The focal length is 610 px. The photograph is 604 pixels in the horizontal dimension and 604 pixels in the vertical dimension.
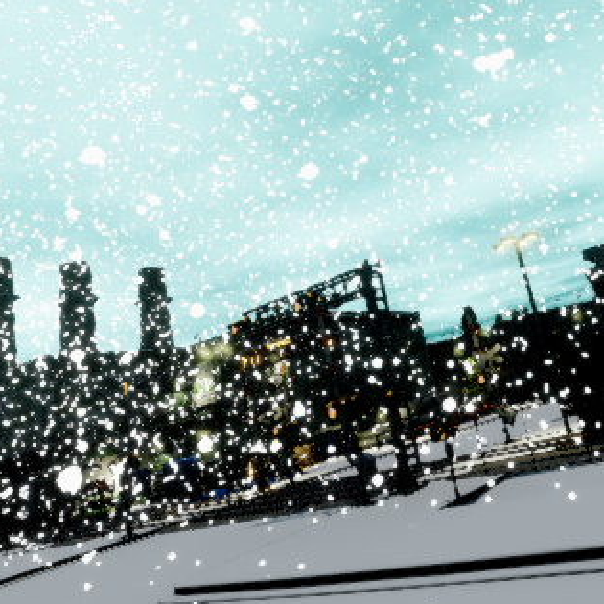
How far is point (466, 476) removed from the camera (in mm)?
23837

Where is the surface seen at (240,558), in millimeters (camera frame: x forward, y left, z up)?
(19630, 1384, -7029)

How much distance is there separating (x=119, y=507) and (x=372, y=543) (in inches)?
883

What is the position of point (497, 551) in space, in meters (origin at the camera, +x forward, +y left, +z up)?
(12.09, -3.85, -4.64)

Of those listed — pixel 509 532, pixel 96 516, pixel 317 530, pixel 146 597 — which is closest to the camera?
pixel 509 532

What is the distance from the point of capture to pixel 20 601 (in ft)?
83.0

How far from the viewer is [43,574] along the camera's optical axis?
31.6 metres

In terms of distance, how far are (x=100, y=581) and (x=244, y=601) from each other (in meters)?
10.9

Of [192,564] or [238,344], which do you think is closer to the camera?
[192,564]

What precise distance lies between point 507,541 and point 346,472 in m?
32.9

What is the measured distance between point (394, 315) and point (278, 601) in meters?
63.4

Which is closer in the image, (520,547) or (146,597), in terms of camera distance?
(520,547)

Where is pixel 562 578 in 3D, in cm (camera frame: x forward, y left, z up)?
(1048, -445, -453)

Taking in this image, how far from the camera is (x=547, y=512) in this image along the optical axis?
1419cm

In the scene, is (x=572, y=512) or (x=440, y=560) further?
(x=572, y=512)

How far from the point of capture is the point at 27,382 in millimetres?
67216

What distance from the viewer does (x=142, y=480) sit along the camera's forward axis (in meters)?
52.8

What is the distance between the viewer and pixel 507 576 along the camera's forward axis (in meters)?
11.2

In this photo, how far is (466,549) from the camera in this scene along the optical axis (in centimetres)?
1306

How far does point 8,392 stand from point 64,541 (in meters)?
30.7

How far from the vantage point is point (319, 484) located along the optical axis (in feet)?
126

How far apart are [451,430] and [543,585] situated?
388 inches

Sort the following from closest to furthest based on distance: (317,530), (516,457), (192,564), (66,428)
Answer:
(317,530)
(192,564)
(516,457)
(66,428)
